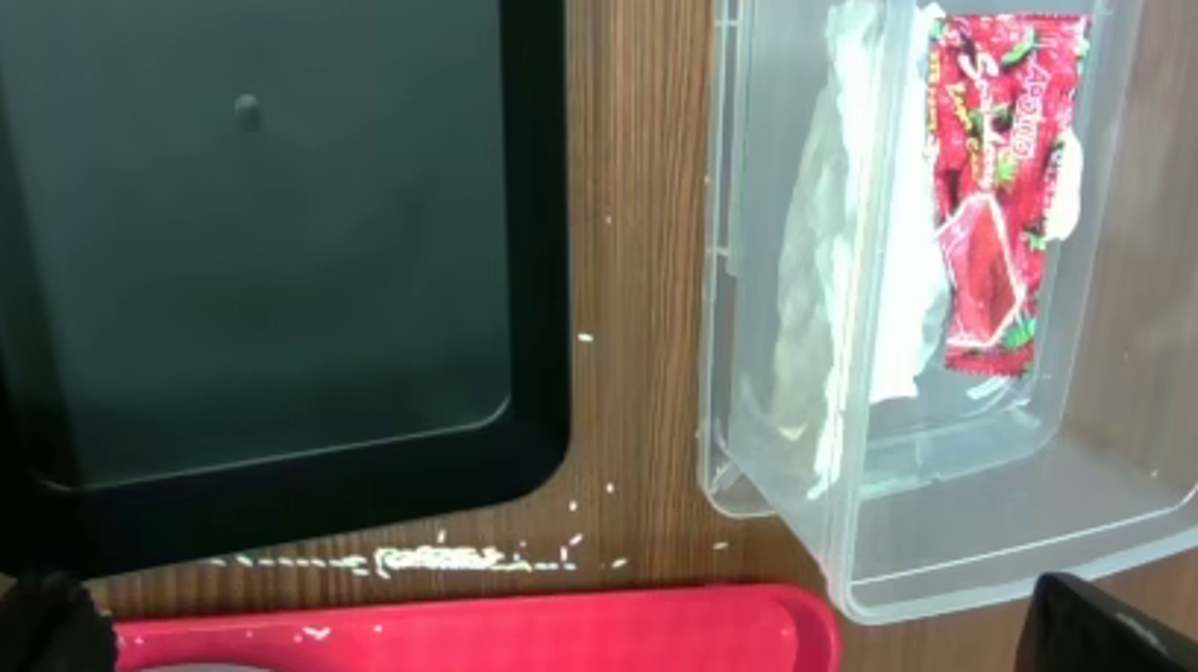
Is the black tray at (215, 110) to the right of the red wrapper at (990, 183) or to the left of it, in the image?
left

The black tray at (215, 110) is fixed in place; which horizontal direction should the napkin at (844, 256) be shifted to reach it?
left

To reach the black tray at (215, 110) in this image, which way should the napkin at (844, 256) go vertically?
up

